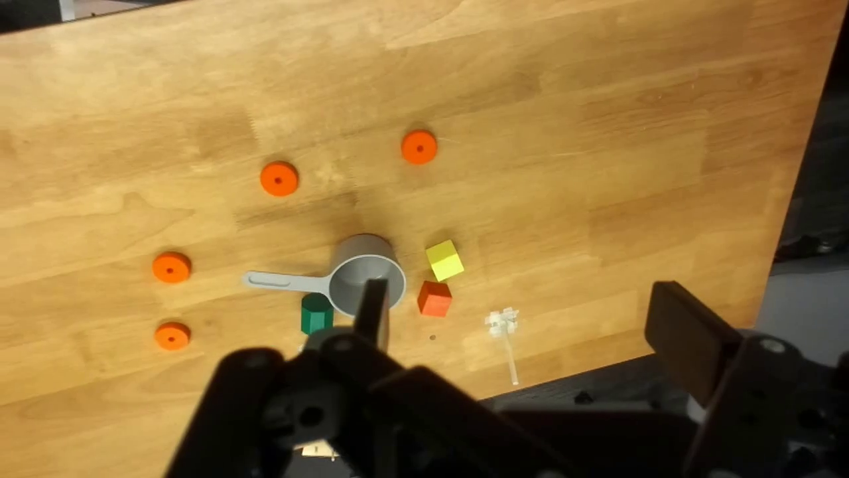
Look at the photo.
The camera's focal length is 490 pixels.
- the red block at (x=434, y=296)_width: 39 mm
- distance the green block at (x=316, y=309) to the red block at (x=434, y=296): 140 mm
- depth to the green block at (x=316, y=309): 561 mm
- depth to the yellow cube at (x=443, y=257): 567 mm
